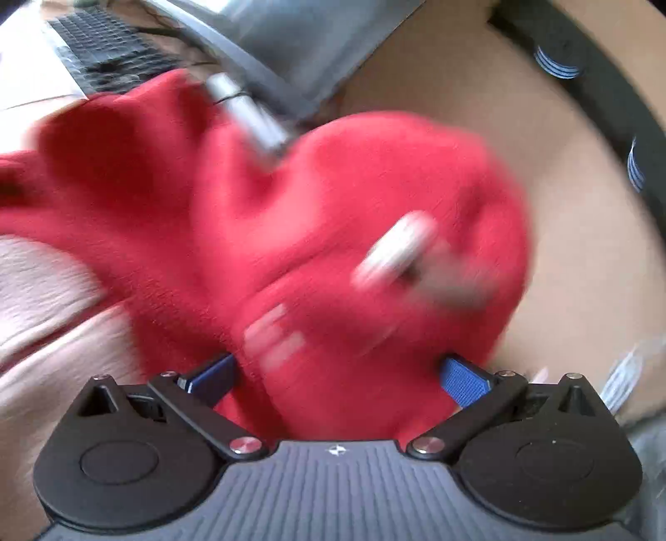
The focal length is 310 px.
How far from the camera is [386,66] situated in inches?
12.17

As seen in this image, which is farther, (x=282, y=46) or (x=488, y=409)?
(x=282, y=46)

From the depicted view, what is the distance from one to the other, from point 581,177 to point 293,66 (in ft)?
1.05

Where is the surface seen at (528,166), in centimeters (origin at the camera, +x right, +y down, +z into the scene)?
(21.2, -12.7, 27.8)

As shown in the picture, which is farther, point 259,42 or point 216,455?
point 259,42

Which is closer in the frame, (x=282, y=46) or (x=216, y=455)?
(x=216, y=455)

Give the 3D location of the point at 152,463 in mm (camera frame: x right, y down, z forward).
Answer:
(-34, 34, 45)

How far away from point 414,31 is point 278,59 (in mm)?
167

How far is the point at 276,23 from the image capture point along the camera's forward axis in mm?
237

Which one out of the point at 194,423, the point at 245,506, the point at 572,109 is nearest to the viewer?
the point at 245,506

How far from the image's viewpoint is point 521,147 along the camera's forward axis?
0.901ft

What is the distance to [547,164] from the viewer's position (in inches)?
10.46

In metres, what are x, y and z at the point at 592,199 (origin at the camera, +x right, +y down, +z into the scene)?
(0.284, -0.092, 0.250)

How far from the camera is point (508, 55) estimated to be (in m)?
0.24

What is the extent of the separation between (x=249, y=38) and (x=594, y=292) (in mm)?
482

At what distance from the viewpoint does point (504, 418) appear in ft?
0.23

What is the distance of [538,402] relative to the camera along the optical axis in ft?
0.25

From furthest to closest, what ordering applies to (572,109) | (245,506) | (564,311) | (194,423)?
(564,311) > (572,109) > (194,423) > (245,506)

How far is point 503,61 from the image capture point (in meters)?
0.24

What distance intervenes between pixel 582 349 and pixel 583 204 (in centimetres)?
18.2

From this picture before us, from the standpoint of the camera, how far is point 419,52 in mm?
283

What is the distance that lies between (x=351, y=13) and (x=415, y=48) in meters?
0.11

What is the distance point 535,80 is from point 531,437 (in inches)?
13.99
